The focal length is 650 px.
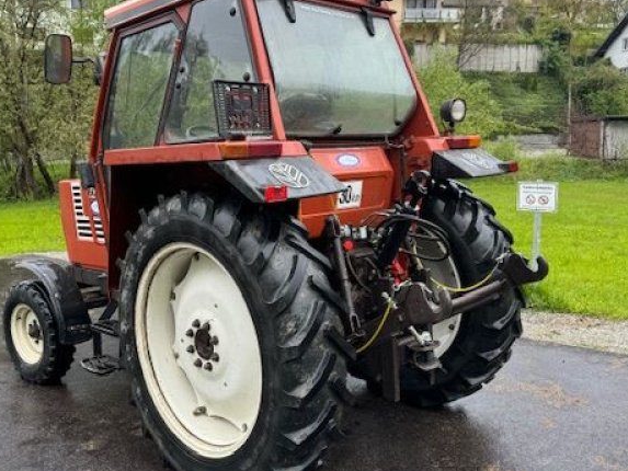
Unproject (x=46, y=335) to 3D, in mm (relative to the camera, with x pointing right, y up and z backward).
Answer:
(-1715, -643, -4118)

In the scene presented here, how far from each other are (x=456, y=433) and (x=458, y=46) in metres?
42.4

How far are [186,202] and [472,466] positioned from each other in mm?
1908

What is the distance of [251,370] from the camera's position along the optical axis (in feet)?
9.23

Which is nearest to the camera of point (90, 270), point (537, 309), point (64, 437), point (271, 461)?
point (271, 461)

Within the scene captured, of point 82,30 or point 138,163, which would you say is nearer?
point 138,163

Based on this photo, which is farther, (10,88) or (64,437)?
(10,88)

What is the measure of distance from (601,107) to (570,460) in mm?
35648

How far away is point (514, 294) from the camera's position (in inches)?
139

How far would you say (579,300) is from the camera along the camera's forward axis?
6500mm

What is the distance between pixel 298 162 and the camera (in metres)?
2.69

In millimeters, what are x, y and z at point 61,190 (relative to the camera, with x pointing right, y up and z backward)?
(-1857, 335, -4739)

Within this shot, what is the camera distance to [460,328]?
3.67 meters

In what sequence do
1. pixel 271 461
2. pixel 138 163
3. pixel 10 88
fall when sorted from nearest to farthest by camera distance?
1. pixel 271 461
2. pixel 138 163
3. pixel 10 88

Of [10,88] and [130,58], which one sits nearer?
[130,58]

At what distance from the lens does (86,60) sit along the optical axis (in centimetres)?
404

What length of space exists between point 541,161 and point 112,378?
2235 cm

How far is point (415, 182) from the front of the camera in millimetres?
3438

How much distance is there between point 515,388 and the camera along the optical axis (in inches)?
170

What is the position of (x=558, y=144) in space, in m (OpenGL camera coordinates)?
(11.61, 4.36, -31.67)

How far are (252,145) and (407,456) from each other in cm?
182

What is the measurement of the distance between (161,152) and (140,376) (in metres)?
1.10

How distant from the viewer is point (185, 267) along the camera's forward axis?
3128 millimetres
